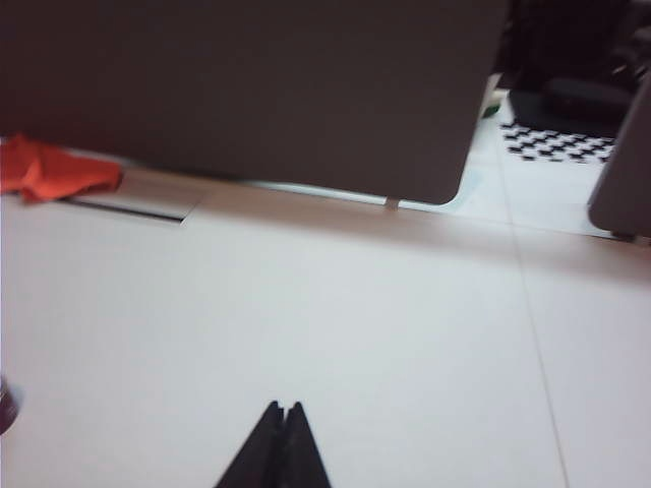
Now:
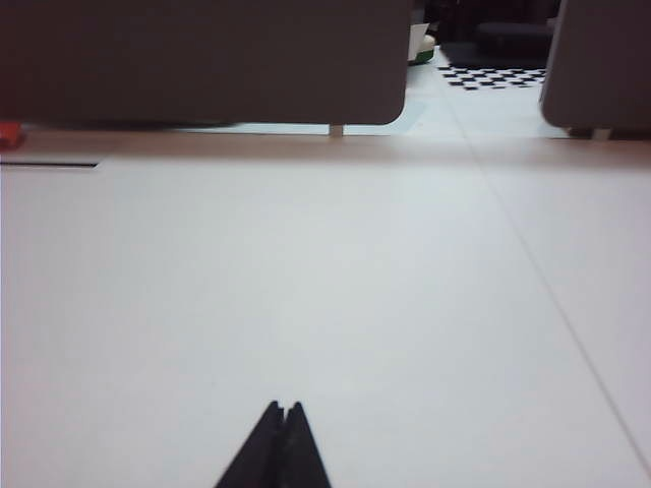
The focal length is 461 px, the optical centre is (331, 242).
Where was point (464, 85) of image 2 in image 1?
[522, 153]
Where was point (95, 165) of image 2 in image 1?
[182, 219]
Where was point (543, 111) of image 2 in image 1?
[590, 215]
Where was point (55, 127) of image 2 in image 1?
[148, 167]
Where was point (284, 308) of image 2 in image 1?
[327, 406]
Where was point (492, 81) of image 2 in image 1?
[551, 151]
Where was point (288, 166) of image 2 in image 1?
[344, 241]
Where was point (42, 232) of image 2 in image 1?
[139, 292]
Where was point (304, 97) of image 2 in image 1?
[367, 174]
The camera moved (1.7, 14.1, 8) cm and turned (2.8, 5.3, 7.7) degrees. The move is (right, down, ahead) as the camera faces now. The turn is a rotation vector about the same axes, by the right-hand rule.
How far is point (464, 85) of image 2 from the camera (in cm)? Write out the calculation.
Same point in image 1: (522, 153)
Lens distortion: small
Corrected for the turn = (522, 153) rotated by (-2.8, -5.3, -7.7) degrees = (461, 158)
Parallax in y = 158 − 85 = 73 px
Pixels from centre = 158 − 242 = -84 px
Depth = (focal length × move down − pixels from centre × move ahead) / parallax = (461 × 14.1 − (-84) × 8) / 73 = (6500.1 − (-672)) / 73 = 7172.1 / 73 = 98.2 cm
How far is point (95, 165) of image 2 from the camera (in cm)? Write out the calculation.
Same point in image 1: (182, 219)
Lens distortion: small
Corrected for the turn = (182, 219) rotated by (-2.8, -5.3, -7.7) degrees = (133, 265)
Parallax in y = 265 − 165 = 100 px
Pixels from centre = 265 − 242 = 23 px
Depth = (focal length × move down − pixels from centre × move ahead) / parallax = (461 × 14.1 − 23 × 8) / 100 = (6500.1 − 184) / 100 = 6316.1 / 100 = 63.2 cm
